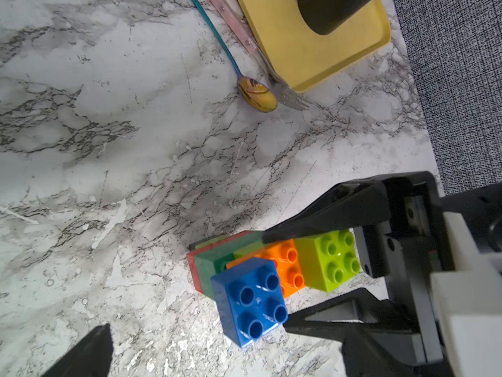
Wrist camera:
How far must the arm move sideways so the gripper is aligned with the pink-handled fork at (220, 9) in cm? -> The arm's lateral step to align the jaws with the pink-handled fork at (220, 9) is 0.2 cm left.
Is the blue brick at (250, 299) further left than the gripper is? True or false? -> false
is the gold-bowled spoon at (257, 94) on the gripper's right side
True or false? -> true
Is the blue brick at (250, 299) still farther away than 6.8 cm along the line the tool tip is pointing? True or false? -> false
